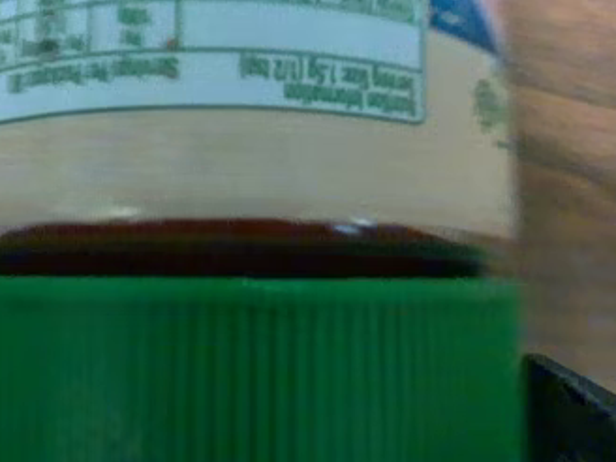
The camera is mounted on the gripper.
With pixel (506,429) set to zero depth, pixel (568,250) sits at 2.0 inches.
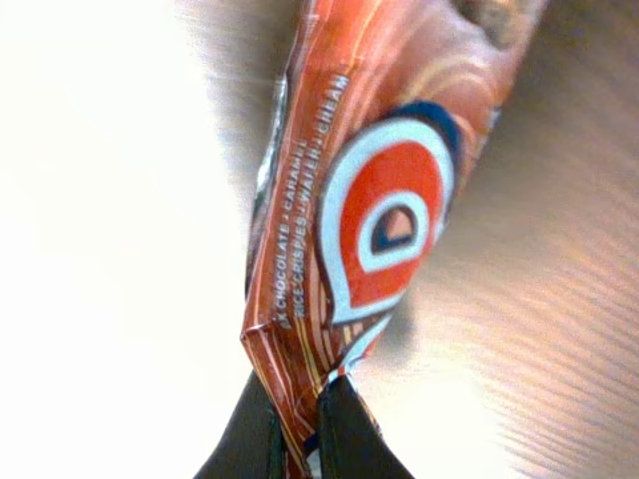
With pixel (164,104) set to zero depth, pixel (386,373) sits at 2.2 inches.
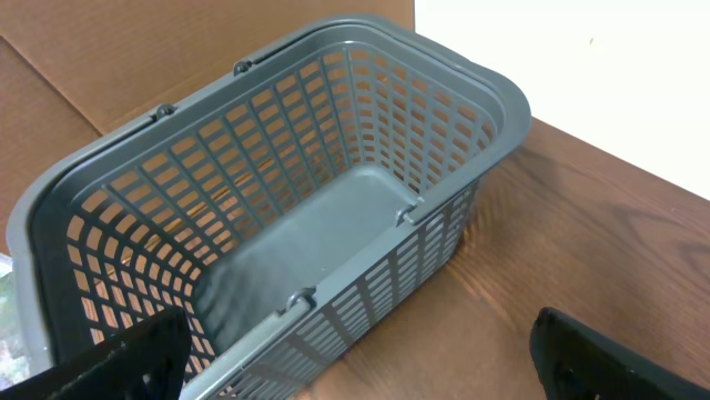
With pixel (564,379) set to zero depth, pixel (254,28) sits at 19.0 inches.
